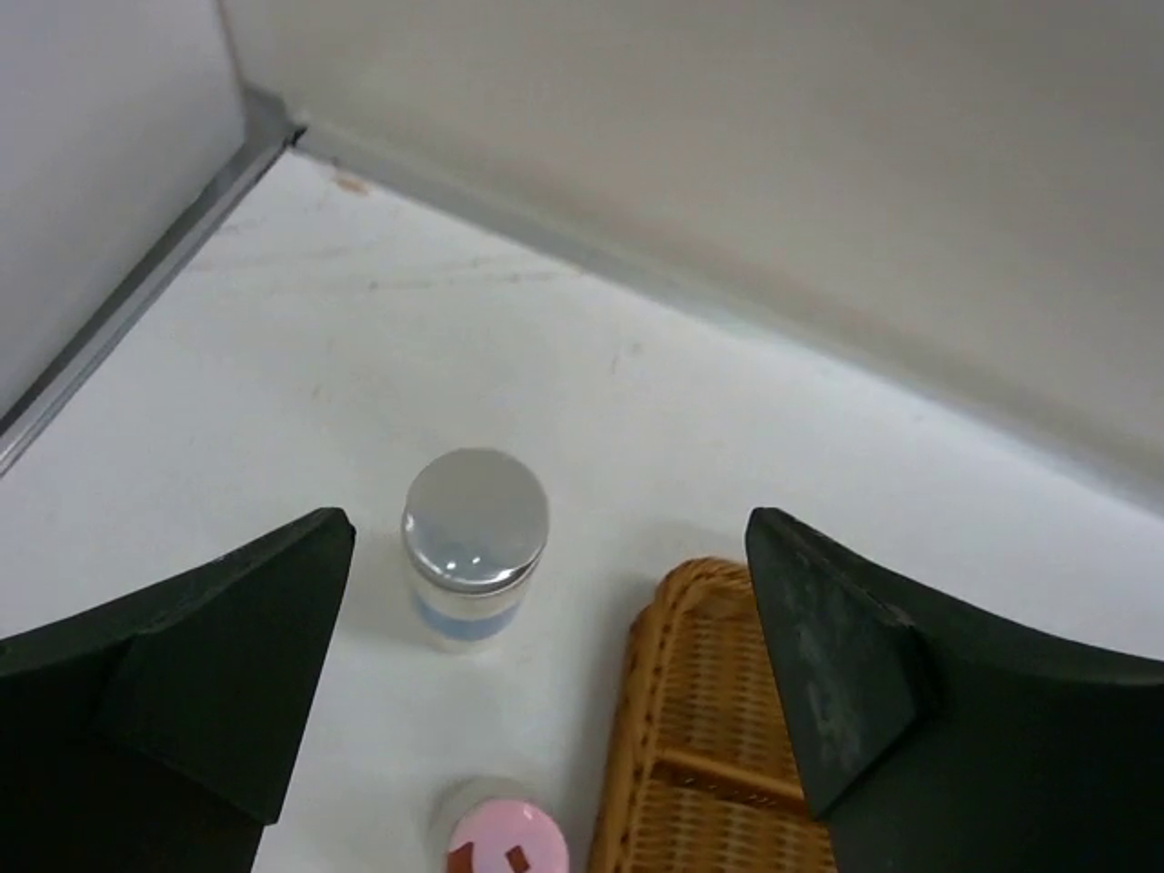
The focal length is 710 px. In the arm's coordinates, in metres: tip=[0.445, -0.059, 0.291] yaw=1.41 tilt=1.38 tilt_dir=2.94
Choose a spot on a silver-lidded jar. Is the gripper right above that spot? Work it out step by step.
Silver-lidded jar: pixel (475, 522)
Where the gripper would land: (460, 707)
Offset right in the picture ≈ -0.007 m (measured in the arm's xy plane; from this camera angle, the point appears right of the landing spot)
Offset up in the picture ≈ 0.049 m
Picture right, in the arm's axes = (cos(yaw), sin(yaw)) = (cos(1.41), sin(1.41)) = (0.160, 0.987)
Picture up, in the arm's axes = (-sin(yaw), cos(yaw)) = (-0.987, 0.160)
Move = offset right · picture right + offset up · picture up = -0.007 · (0.160, 0.987) + 0.049 · (-0.987, 0.160) = (-0.049, 0.001) m
New position = tip + move = (0.445, -0.059) + (-0.049, 0.001) = (0.396, -0.058) m
Distance to move = √((-0.049)² + 0.001²) = 0.049 m
Lined up (within 0.02 m)? 0.049 ≥ 0.02, so no
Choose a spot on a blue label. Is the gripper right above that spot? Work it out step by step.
Blue label: pixel (459, 628)
Where the gripper would land: (460, 707)
Offset right in the picture ≈ -0.007 m
Offset up in the picture ≈ 0.024 m
Picture right, in the arm's axes = (cos(yaw), sin(yaw)) = (cos(1.41), sin(1.41)) = (0.160, 0.987)
Picture up, in the arm's axes = (-sin(yaw), cos(yaw)) = (-0.987, 0.160)
Move = offset right · picture right + offset up · picture up = -0.007 · (0.160, 0.987) + 0.024 · (-0.987, 0.160) = (-0.025, -0.003) m
New position = tip + move = (0.445, -0.059) + (-0.025, -0.003) = (0.420, -0.062) m
Distance to move = √((-0.025)² + (-0.003)²) = 0.025 m
Lined up (within 0.02 m)? 0.025 ≥ 0.02, so no
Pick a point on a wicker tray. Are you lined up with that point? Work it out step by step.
Wicker tray: pixel (701, 795)
Where the gripper would land: (460, 707)
Offset right in the picture ≈ 0.130 m
Offset up in the picture ≈ -0.044 m
Picture right, in the arm's axes = (cos(yaw), sin(yaw)) = (cos(1.41), sin(1.41)) = (0.160, 0.987)
Picture up, in the arm's axes = (-sin(yaw), cos(yaw)) = (-0.987, 0.160)
Move = offset right · picture right + offset up · picture up = 0.130 · (0.160, 0.987) + (-0.044) · (-0.987, 0.160) = (0.064, 0.121) m
New position = tip + move = (0.445, -0.059) + (0.064, 0.121) = (0.509, 0.062) m
Distance to move = √(0.064² + 0.121²) = 0.137 m
Lined up (within 0.02 m)? 0.137 ≥ 0.02, so no
